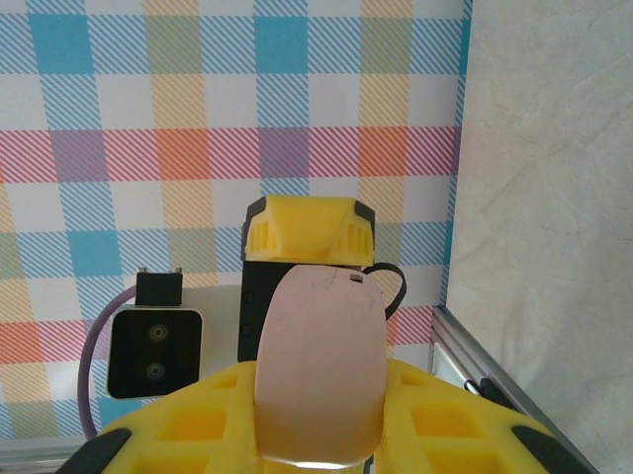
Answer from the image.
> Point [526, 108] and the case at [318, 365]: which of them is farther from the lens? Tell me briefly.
Point [526, 108].
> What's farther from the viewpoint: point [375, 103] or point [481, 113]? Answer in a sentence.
That's point [375, 103].
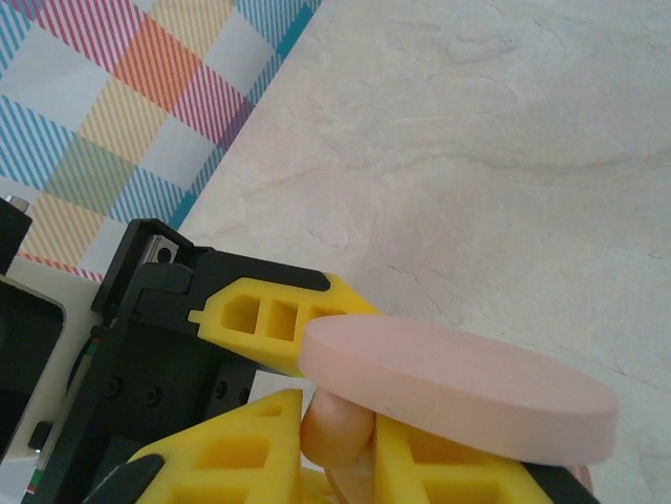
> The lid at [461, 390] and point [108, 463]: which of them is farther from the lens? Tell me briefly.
Point [108, 463].
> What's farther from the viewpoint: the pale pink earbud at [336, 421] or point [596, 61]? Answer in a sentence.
That's point [596, 61].
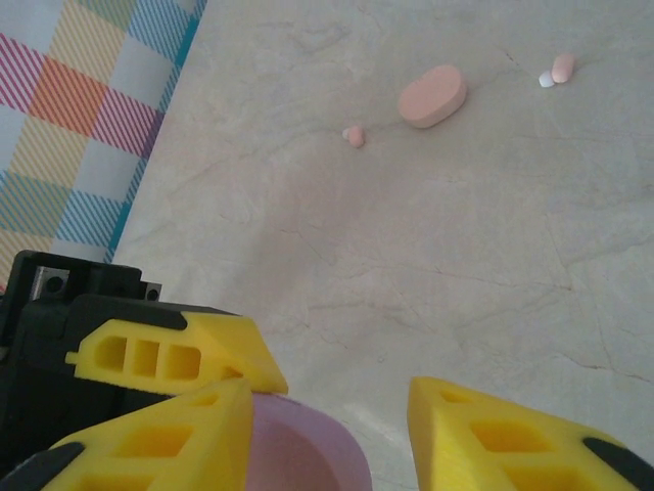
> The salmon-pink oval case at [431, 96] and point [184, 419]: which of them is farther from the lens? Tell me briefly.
The salmon-pink oval case at [431, 96].
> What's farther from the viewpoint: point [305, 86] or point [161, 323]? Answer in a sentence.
That's point [305, 86].
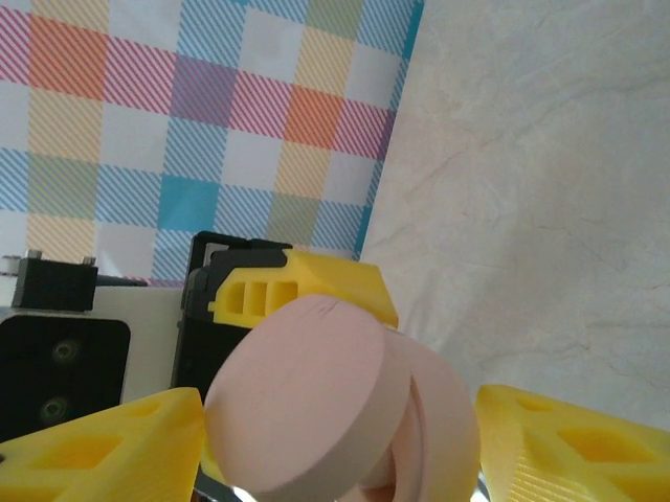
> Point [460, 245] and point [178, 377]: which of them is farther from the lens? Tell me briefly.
Point [460, 245].
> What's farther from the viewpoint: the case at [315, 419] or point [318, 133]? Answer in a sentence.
That's point [318, 133].
